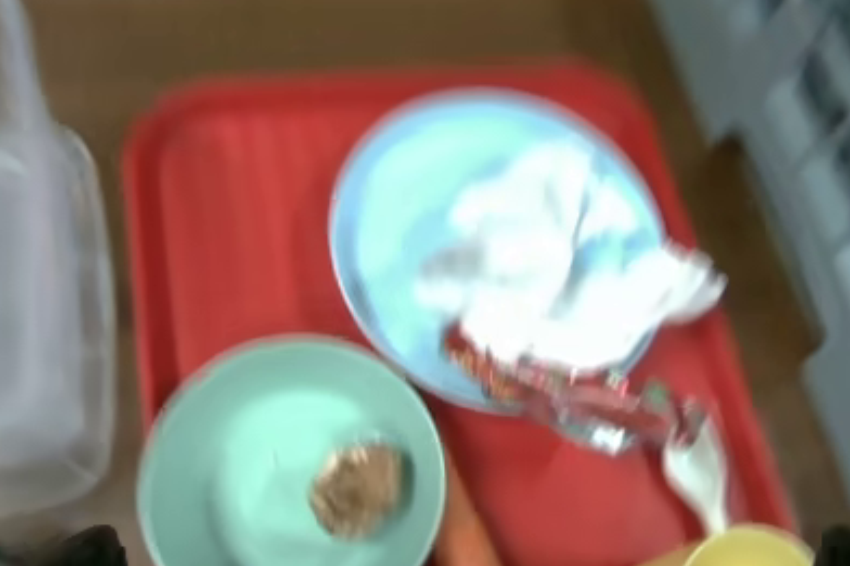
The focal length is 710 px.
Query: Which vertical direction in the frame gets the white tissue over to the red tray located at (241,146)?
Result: up
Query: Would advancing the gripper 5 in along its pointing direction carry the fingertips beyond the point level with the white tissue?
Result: no
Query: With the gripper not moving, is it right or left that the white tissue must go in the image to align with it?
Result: left
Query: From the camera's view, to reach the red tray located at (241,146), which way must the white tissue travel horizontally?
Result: left
